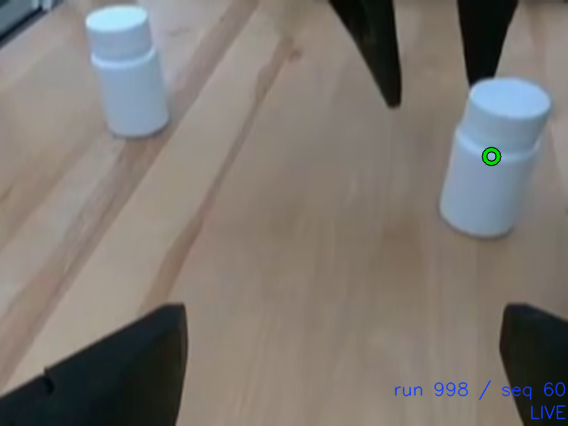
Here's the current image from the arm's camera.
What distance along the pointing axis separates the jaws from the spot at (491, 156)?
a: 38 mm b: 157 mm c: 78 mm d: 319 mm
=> b
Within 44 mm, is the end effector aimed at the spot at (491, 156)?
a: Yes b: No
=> b
